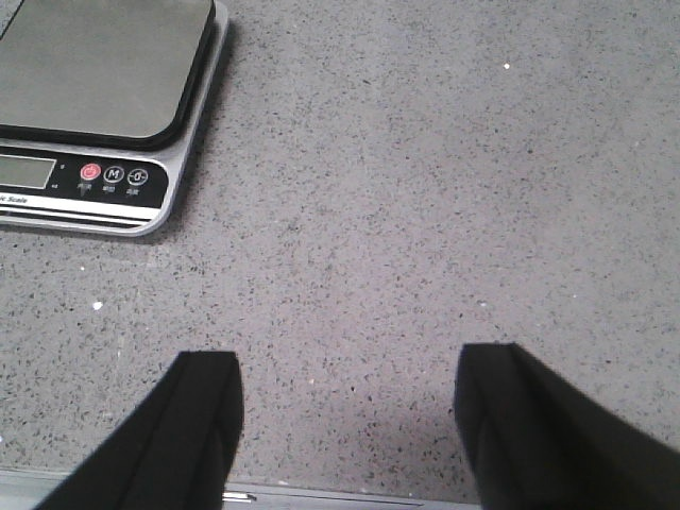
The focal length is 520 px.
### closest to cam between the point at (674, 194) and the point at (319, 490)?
The point at (319, 490) is nearer.

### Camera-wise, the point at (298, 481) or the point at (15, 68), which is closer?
Looks like the point at (298, 481).

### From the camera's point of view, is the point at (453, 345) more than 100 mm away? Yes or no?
Yes

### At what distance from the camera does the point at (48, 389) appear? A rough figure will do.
Somewhere near 277 mm.

